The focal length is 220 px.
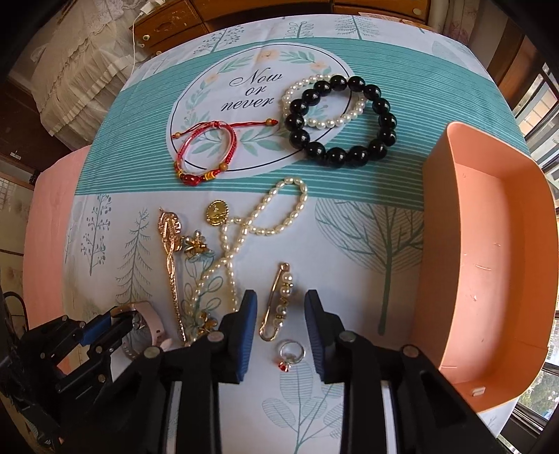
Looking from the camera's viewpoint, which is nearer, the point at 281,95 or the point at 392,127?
the point at 392,127

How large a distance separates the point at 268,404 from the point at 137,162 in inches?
10.67

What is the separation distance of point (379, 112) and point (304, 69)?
0.10 meters

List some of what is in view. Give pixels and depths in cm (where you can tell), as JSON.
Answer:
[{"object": "pearl necklace", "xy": [279, 217]}, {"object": "red-stone ring", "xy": [289, 353]}, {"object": "open orange box", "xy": [489, 265]}, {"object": "pearl safety-pin brooch", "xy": [279, 307], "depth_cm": 13.3}]

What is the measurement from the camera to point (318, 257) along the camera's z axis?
13.5 centimetres

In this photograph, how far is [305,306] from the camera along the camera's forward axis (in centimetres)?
11.9

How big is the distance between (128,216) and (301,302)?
0.626 feet

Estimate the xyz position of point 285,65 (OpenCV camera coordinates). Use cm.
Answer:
(0.6, -18.7, 17.1)

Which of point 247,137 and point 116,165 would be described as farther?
point 116,165

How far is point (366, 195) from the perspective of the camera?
135mm

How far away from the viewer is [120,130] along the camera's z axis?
0.22 metres

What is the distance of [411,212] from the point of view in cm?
12.6

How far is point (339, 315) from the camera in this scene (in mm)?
127

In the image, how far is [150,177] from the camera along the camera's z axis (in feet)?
0.60

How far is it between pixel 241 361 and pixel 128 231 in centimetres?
18.6

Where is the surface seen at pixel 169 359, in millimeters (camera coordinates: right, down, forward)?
(-44, 47, 66)

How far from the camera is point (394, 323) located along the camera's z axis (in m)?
0.12
